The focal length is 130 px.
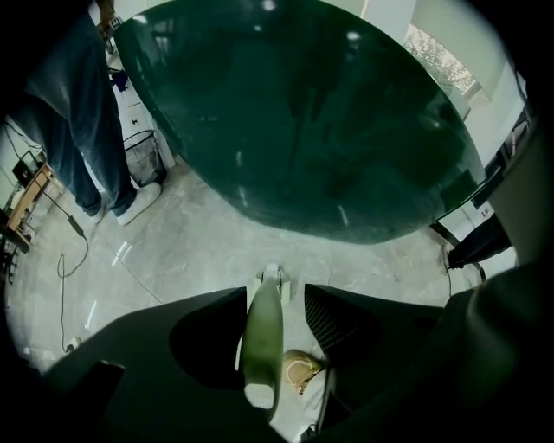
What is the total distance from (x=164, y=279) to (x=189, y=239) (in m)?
0.179

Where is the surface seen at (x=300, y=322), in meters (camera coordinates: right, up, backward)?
(0.078, -0.330, -0.372)

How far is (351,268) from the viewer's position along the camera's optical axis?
19.33 inches

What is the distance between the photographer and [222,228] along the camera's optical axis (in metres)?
0.502

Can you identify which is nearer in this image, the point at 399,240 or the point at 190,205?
the point at 190,205

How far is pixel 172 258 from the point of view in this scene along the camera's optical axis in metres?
0.409

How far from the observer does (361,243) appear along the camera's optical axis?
53.8cm

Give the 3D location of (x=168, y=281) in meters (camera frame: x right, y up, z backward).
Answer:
(-0.388, -0.209, -0.366)

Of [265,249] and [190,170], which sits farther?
[190,170]

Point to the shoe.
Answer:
(298, 371)

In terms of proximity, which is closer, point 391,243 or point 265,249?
point 265,249

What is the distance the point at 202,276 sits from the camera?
0.401m

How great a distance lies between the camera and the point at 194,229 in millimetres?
481

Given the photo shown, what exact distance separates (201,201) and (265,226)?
326 mm

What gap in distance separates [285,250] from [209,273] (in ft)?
0.939

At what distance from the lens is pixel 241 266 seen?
0.442m

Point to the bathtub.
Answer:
(303, 113)

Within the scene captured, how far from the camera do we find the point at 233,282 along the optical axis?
0.408 meters

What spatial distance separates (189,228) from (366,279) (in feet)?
2.544
